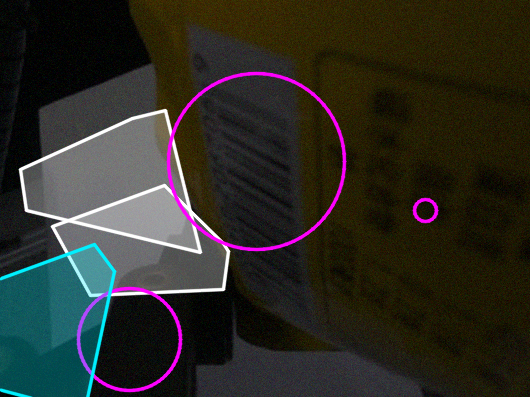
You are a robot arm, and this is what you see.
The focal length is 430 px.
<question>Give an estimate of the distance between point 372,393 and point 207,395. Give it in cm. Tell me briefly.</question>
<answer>approx 6.8 cm</answer>
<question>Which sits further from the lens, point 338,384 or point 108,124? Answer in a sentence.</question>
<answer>Point 108,124 is further.</answer>
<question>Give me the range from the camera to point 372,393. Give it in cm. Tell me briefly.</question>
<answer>Looks like 17.2 cm.</answer>
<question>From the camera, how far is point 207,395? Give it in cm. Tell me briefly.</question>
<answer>About 18.4 cm.</answer>
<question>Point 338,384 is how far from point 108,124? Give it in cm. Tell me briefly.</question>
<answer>Around 26.1 cm, point to point.</answer>
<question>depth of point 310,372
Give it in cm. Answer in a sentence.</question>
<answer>It's about 18.3 cm away.</answer>
